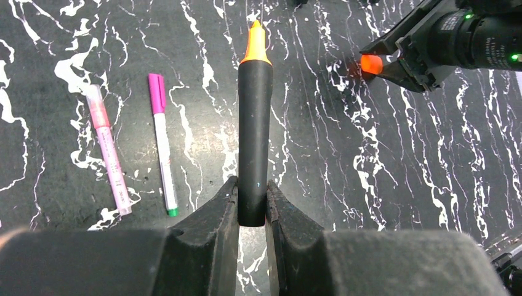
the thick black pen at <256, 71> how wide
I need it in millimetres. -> 14 millimetres
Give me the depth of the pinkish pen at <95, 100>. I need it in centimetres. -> 23.6 centimetres
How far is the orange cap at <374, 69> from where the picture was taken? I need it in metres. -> 0.390 metres
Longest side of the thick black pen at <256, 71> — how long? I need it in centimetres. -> 9.8 centimetres
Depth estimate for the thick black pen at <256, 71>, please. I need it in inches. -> 4.6 inches
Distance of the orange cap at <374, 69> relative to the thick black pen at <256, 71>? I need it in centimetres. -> 33.5 centimetres
